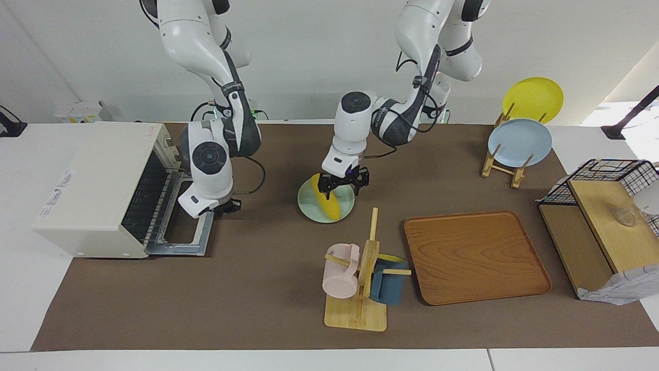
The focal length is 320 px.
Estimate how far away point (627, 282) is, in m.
0.743
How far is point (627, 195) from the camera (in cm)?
87.8
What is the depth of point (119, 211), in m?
0.766
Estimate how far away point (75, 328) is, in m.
0.798
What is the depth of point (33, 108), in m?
1.868
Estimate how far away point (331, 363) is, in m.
0.767
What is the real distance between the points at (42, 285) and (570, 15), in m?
2.368
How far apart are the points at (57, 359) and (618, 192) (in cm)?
151.9
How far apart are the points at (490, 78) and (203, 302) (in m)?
1.873
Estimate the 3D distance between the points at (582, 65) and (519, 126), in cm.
123.2
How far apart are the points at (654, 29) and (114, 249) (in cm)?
258.8
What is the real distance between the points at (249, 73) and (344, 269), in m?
1.425
